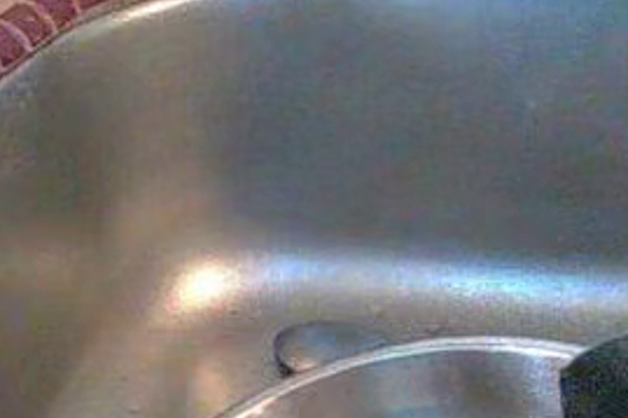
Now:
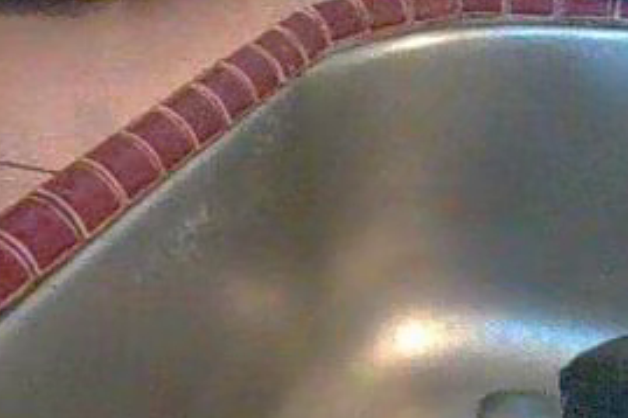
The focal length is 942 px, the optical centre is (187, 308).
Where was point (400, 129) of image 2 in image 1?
[158, 87]
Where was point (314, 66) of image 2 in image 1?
[63, 34]
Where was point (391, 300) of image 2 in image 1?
[179, 250]
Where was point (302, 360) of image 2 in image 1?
[93, 315]
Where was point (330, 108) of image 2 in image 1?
[86, 73]
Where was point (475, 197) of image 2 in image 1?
[239, 144]
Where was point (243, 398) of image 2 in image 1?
[32, 353]
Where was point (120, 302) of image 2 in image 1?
out of view
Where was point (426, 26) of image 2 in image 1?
out of view
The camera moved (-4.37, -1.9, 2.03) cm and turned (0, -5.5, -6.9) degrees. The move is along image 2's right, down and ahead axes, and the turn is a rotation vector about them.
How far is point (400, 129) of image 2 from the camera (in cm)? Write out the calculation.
In image 1: (158, 87)
Lens distortion: small
Corrected for the turn = (158, 87) rotated by (0, 5.5, 6.9) degrees = (275, 90)
Shift in x = 275 - 400 = -125 px
Pixels from centre = 275 - 187 = 88 px
Depth = (focal length * move right - pixels from centre * move ahead) / shift = (942 * (-4.37) - 88 * 2.03) / (-125) = (-4116.54 - 178.64) / (-125) = -4295.18 / (-125) = 34.4 cm
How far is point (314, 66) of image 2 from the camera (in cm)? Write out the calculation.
In image 1: (63, 34)
Lens distortion: small
Corrected for the turn = (63, 34) rotated by (0, 5.5, 6.9) degrees = (187, 28)
Shift in x = 187 - 314 = -127 px
Pixels from centre = 187 - 187 = 0 px
Depth = (focal length * move right - pixels from centre * move ahead) / shift = (942 * (-4.37) - 0 * 2.03) / (-127) = (-4116.54 - 0) / (-127) = -4116.54 / (-127) = 32.4 cm
